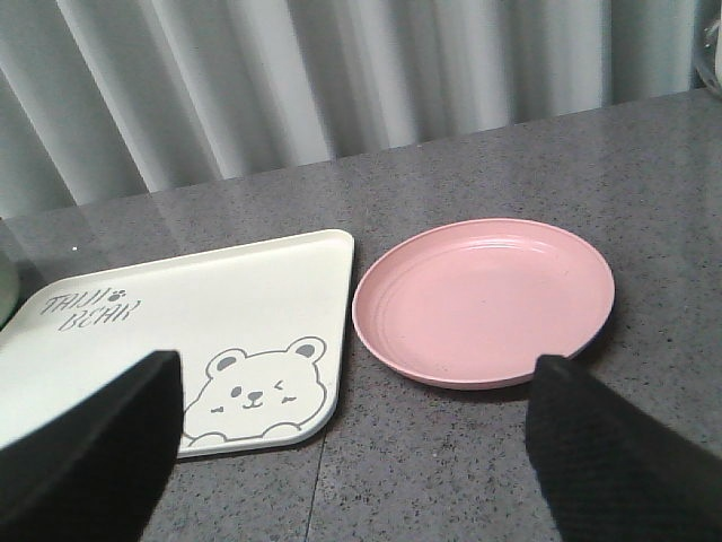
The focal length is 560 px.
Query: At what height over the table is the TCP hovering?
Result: 210 millimetres.
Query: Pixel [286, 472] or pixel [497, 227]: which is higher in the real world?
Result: Pixel [497, 227].
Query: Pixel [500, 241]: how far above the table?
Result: 17 millimetres.
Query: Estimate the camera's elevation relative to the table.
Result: 298 millimetres.
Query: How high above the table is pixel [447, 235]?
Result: 23 millimetres.
